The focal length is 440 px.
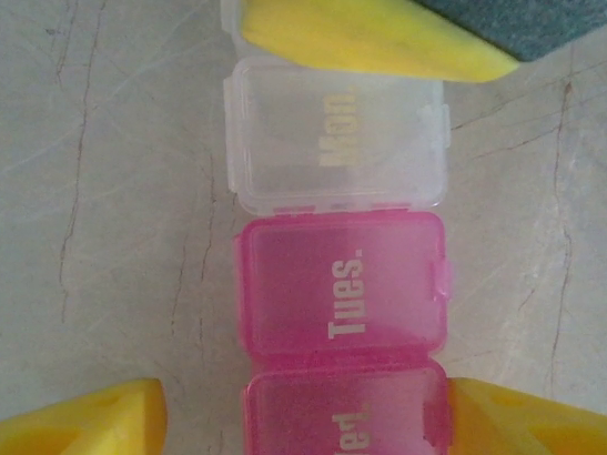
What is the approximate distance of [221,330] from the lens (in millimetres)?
102

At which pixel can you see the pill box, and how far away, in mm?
(339, 302), 81 mm

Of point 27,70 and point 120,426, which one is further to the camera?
point 27,70

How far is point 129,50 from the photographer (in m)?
0.098

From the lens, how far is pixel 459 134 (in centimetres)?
10.5

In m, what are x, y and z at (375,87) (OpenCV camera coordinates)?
(0.013, -0.026, 0.081)

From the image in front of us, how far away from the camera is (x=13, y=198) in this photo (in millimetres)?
97

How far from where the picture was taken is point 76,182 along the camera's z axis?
98 millimetres

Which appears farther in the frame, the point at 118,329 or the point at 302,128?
the point at 118,329

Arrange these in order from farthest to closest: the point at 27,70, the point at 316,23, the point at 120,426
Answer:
1. the point at 27,70
2. the point at 120,426
3. the point at 316,23

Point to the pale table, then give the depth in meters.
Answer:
(84, 191), 0.098 meters

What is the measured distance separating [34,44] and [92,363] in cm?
7.3

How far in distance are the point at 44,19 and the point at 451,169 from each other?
99mm

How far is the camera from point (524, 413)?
0.072m

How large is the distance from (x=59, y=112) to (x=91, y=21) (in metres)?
0.022

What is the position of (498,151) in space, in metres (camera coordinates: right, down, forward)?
(0.047, -0.018, 0.106)

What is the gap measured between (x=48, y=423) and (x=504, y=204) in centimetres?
10.5

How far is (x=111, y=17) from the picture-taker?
0.319 feet

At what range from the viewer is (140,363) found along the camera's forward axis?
0.101 meters
